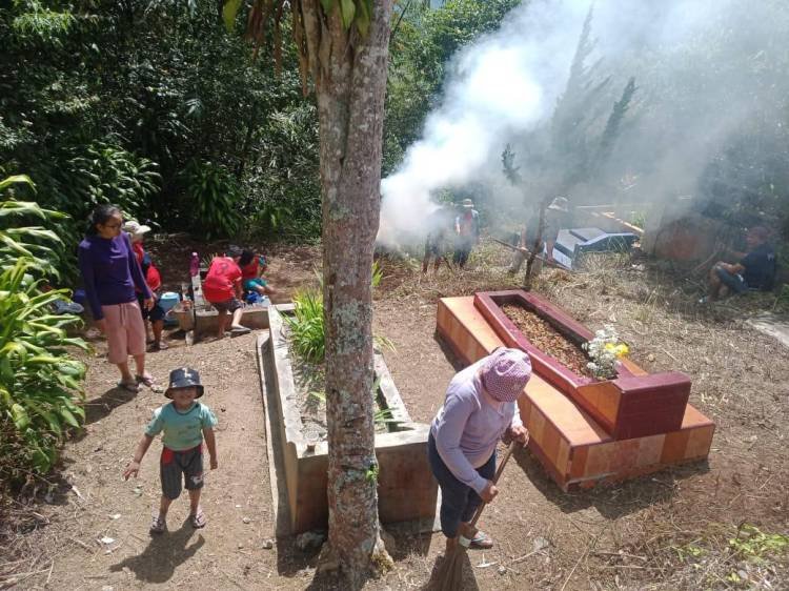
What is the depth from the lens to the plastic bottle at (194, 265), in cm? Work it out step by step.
Opposite edges: (195, 251), (194, 276)
Actual size parallel to the image plane ≈ 34.2 cm
Size in pixels = √((195 − 194)² + (276 − 251)²) = 25 px
Focal length ≈ 590 px
Distance = focal length × actual size ÷ size in pixels = 590 × 34.2 ÷ 25 = 807.1 cm
